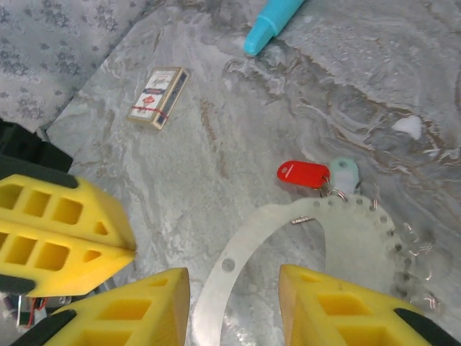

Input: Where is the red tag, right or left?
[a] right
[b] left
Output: a
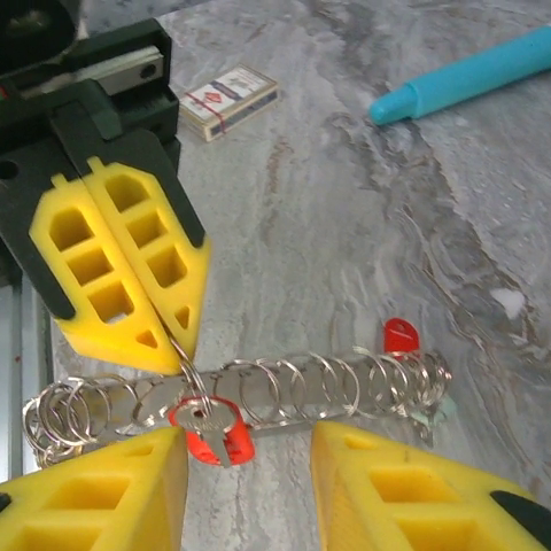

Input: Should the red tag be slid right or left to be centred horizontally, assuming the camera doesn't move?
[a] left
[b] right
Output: a
